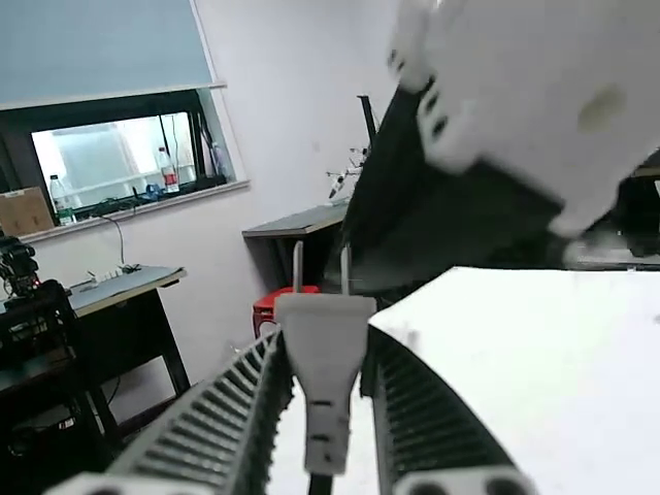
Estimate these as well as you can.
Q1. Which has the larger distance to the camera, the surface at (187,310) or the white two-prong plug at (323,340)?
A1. surface at (187,310)

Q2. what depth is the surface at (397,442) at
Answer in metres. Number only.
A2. 0.089

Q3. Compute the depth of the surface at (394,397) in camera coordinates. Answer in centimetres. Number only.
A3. 10.1

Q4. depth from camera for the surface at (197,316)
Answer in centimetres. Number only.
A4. 230.8

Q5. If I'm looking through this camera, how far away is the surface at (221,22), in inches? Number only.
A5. 93.6

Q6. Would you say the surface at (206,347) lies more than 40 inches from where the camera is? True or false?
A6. true

